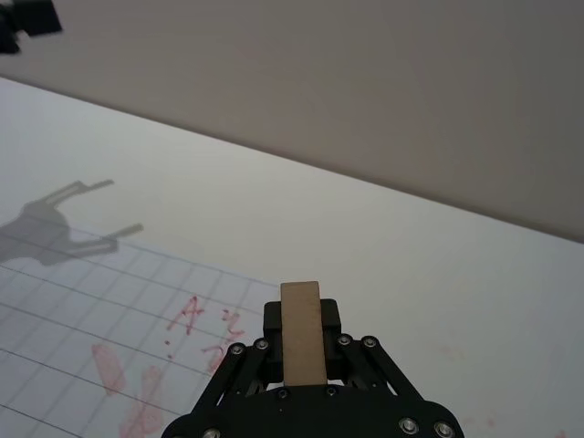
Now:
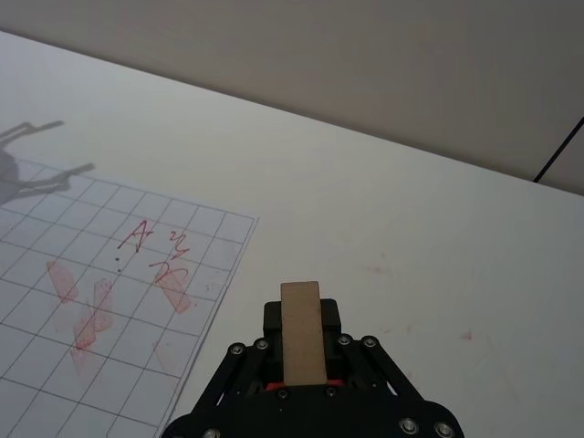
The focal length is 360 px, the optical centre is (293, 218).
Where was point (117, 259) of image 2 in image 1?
[167, 343]
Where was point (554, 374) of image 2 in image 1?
out of view
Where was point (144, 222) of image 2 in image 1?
[194, 298]
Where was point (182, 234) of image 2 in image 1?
[235, 314]
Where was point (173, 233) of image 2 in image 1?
[226, 311]
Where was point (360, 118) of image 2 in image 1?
[409, 181]
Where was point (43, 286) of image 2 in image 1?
[88, 374]
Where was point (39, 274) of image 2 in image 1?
[84, 359]
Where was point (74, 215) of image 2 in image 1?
[121, 290]
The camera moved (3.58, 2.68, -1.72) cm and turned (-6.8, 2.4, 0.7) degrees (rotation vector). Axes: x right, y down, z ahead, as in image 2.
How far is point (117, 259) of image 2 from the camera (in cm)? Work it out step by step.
Same point in image 1: (167, 343)
Lens distortion: small
Without the rotation = (167, 343) rotated by (6.8, -2.4, -0.7) degrees = (156, 300)
Disparity in y = 300 - 259 = 41 px
Pixels from centre = 300 - 218 = 82 px
Depth = (focal length × move down - pixels from centre × move ahead) / disparity = (360 × 2.68 - 82 × (-1.72)) / 41 = (964.8 - (-141.04)) / 41 = 1105.84 / 41 = 27.0 cm
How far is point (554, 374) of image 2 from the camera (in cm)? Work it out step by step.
Same point in image 1: out of view, so can't triangulate
Depth by eye ≈ 25.5 cm
